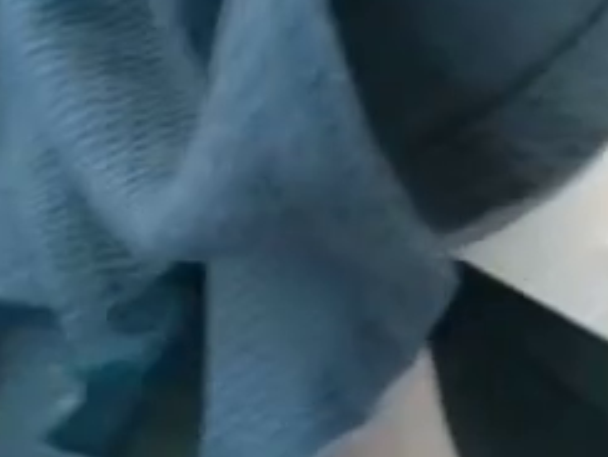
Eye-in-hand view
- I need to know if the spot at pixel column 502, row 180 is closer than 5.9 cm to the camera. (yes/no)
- No.
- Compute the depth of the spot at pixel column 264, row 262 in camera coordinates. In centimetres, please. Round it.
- Around 10 cm.
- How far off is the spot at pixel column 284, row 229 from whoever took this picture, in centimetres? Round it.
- Around 9 cm.
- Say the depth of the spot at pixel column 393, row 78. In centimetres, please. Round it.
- Around 10 cm.
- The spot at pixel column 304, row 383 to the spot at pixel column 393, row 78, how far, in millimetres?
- Around 43 mm.
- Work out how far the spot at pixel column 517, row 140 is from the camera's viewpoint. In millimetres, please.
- Around 96 mm.
